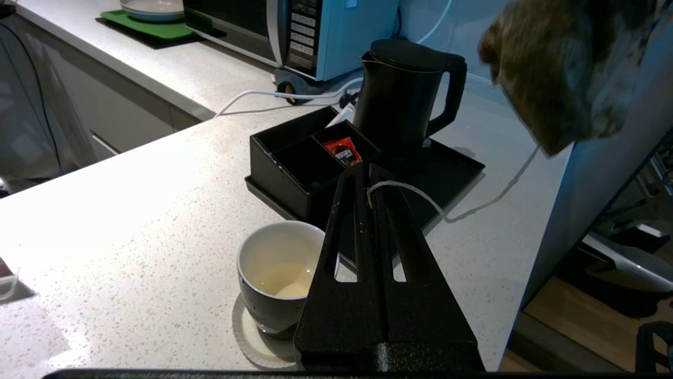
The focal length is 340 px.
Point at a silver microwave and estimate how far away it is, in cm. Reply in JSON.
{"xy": [307, 36], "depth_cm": 72.0}
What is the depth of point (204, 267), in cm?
40.6
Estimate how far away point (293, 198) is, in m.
0.452
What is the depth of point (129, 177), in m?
0.506
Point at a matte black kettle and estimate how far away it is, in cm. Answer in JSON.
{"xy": [405, 66], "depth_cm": 46.7}
